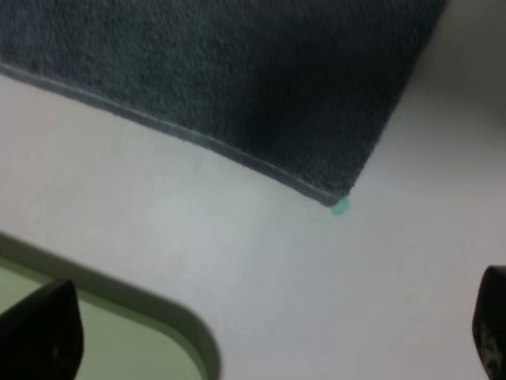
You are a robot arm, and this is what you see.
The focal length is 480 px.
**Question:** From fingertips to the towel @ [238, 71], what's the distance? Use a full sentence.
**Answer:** Measured at the fingertips, my distance to the towel @ [238, 71] is 4.5 inches.

